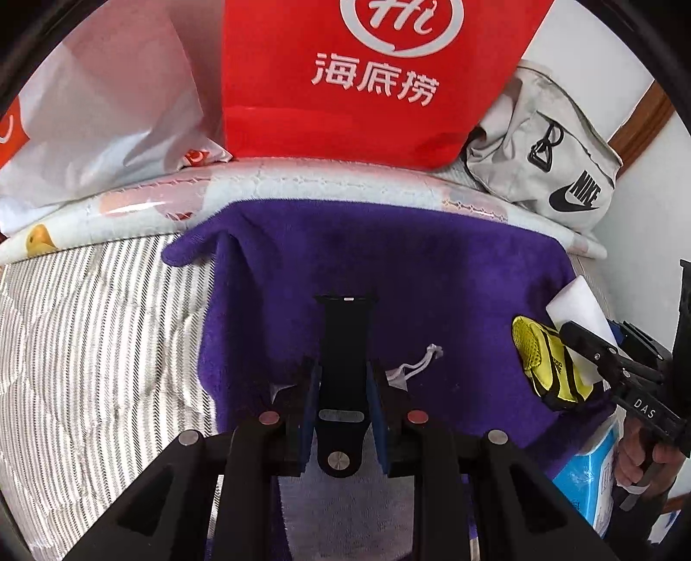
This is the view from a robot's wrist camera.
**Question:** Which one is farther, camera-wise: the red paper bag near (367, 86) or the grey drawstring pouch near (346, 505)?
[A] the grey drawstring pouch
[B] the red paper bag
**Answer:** [B]

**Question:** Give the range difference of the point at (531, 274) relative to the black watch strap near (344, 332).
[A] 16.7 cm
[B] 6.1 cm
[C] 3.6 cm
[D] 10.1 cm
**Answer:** [D]

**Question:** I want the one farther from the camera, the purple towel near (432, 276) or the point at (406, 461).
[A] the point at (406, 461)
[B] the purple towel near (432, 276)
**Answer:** [B]

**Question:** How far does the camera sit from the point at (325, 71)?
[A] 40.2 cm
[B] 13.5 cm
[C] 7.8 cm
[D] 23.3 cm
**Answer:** [B]

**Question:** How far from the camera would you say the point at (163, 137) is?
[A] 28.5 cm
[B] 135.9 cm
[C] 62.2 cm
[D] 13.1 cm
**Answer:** [D]

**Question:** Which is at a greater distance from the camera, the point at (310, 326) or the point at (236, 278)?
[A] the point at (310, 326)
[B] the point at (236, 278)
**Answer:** [A]

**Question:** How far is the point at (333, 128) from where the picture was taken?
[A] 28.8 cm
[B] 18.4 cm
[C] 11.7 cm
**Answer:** [B]

